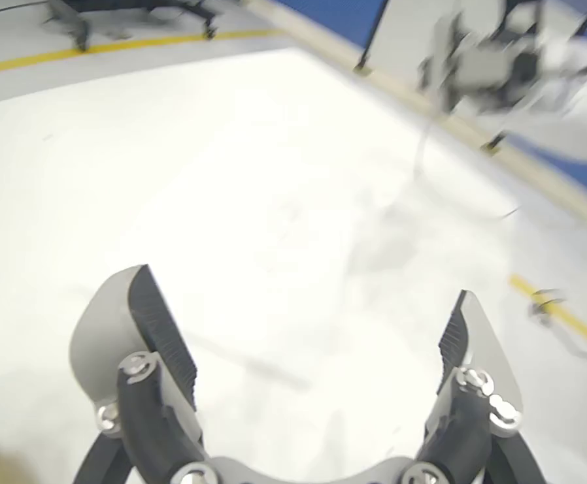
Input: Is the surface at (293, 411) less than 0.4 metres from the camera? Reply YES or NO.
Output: YES
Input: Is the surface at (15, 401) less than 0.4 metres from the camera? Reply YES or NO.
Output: YES
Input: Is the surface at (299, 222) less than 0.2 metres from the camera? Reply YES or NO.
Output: NO
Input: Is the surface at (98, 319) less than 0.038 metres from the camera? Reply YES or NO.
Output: NO
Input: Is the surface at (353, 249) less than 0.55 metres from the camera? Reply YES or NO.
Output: YES
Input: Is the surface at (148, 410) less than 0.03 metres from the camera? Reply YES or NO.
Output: NO
